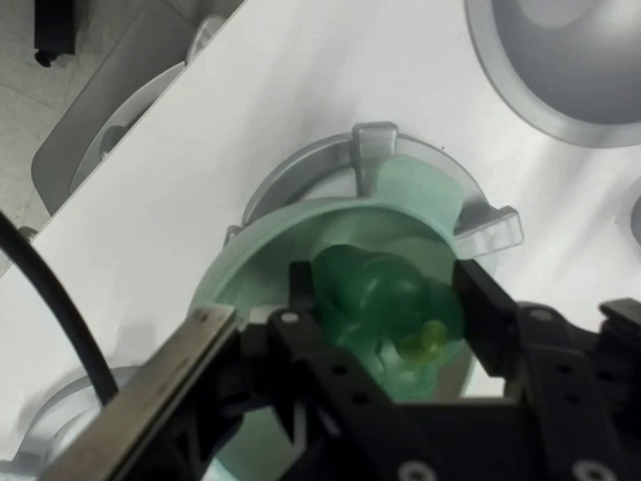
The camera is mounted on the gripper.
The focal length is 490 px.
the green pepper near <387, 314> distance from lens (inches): 5.7
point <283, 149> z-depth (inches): 8.7
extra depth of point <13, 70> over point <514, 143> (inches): 30.2
